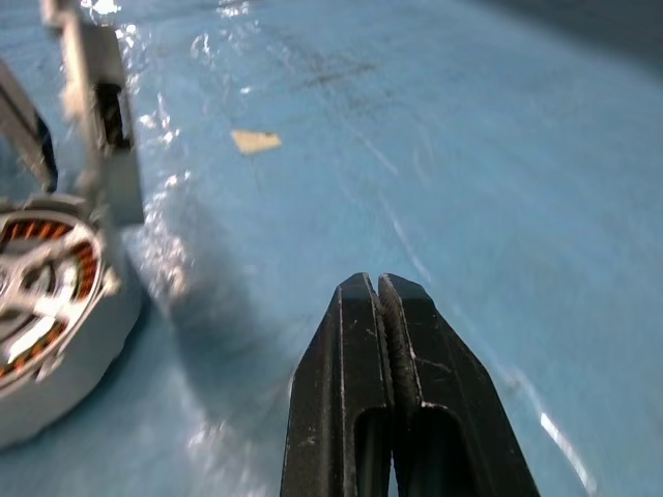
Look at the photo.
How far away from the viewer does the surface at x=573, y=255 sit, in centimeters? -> 18.8 centimeters
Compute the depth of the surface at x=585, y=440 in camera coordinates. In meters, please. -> 0.136 meters
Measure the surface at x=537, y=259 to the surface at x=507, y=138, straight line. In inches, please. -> 3.8 inches
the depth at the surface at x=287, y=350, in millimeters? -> 159 millimeters
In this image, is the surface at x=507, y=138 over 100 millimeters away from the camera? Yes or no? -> yes
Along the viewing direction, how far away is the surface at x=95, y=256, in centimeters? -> 14.8 centimeters
